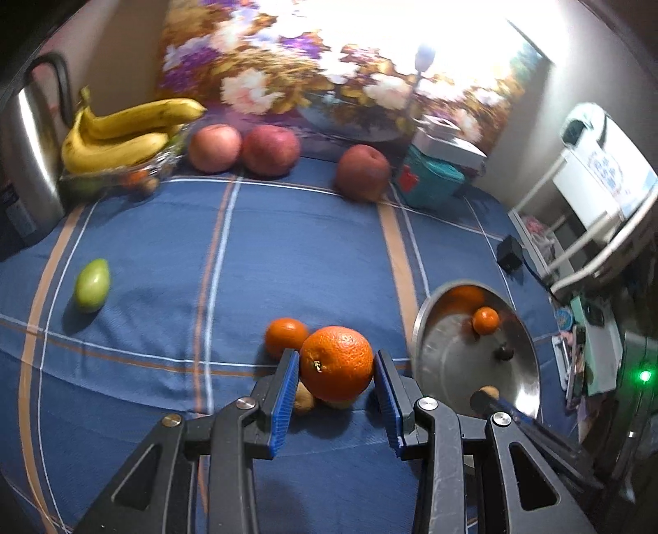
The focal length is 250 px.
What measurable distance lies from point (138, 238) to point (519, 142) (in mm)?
760

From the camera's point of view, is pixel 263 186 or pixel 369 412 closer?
pixel 369 412

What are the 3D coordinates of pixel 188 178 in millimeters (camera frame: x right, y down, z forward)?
(-190, -145, 269)

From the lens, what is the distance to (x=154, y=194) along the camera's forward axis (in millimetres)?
243

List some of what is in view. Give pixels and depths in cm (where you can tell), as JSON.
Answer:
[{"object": "steel kettle", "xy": [29, 164]}, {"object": "small brown fruit", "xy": [303, 403], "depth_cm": 17.7}, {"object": "teal box", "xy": [431, 180], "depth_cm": 33.0}, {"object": "lone green fruit", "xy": [92, 285]}]

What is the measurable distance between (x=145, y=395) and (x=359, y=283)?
0.237 metres

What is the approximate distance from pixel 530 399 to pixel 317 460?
291mm

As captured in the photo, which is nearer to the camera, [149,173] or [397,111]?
[149,173]

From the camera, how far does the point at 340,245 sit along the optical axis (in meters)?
0.287

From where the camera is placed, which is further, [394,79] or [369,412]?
[394,79]

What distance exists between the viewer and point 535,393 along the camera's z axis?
0.241 m

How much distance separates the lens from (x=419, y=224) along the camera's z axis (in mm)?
356

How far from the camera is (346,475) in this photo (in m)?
0.171

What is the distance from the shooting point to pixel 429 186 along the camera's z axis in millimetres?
340

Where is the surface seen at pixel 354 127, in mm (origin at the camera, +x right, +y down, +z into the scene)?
(33, -249, 331)

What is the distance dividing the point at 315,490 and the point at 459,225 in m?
0.443

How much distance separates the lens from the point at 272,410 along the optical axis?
0.073m

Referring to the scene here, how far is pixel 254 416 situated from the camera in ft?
0.236
